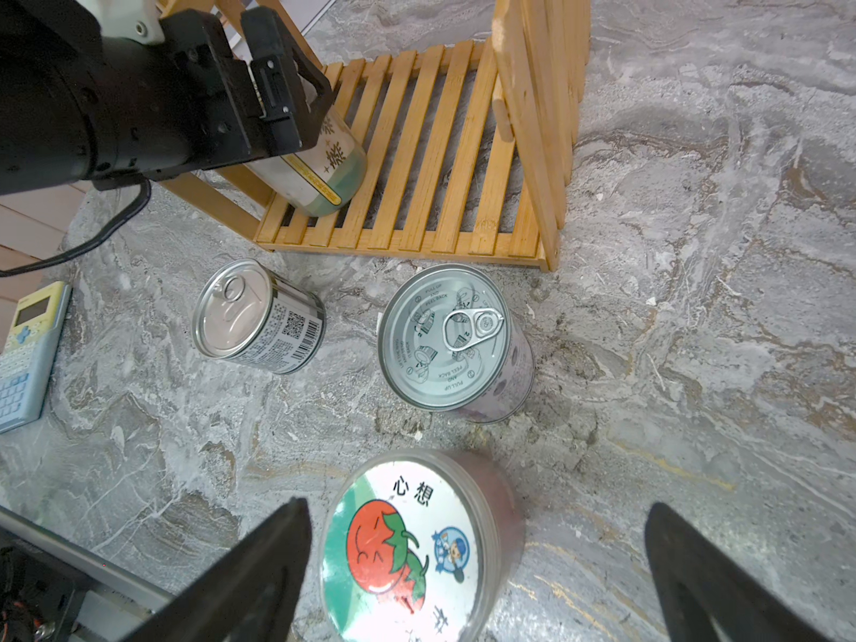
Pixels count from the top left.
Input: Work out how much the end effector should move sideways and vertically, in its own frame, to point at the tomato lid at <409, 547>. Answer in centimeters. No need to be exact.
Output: You'd move 3 cm left and 7 cm down.
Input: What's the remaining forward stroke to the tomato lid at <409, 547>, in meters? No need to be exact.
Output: Approx. 0.04 m.
